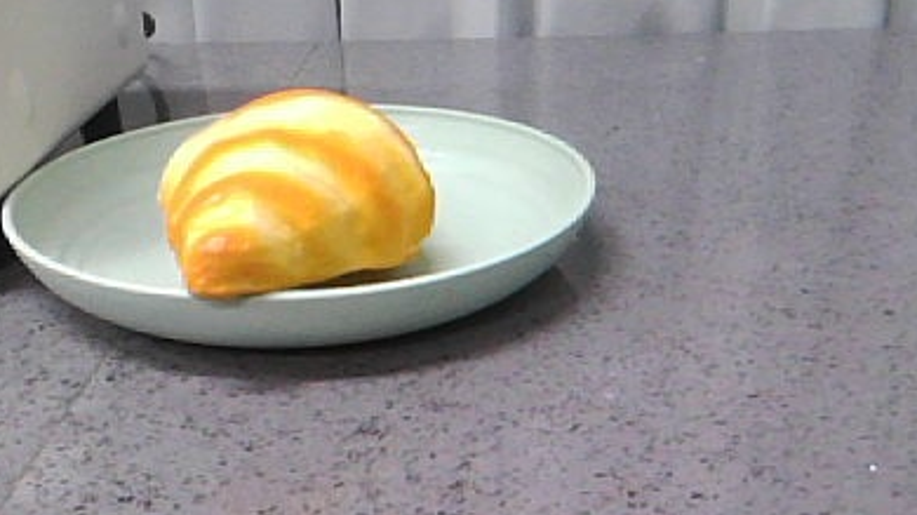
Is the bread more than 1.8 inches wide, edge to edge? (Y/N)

Y

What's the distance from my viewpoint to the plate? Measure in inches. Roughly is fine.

16 inches

